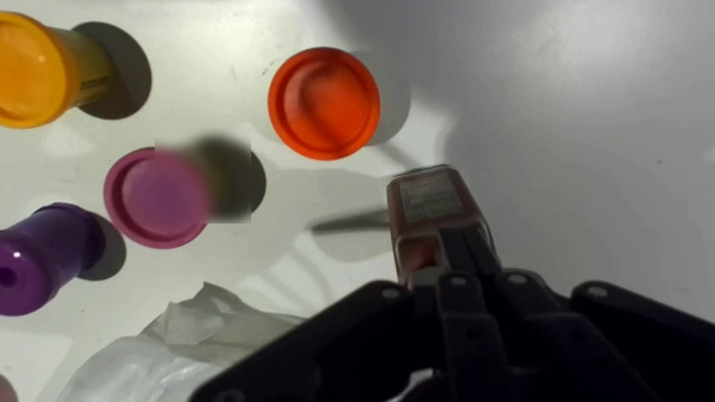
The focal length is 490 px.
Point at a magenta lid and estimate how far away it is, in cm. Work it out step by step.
Pixel: (157, 201)
Edges: (104, 187), (210, 210)
Span in the image = sqrt((210 - 104)^2 + (210 - 187)^2) = 108 px
Actual span: about 5.0 cm
Depth = focal length * actual span / span in the image = 490 * 5.0 / 108 = 22.7 cm
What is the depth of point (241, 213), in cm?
29.2
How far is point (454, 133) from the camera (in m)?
0.277
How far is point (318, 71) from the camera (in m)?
0.216
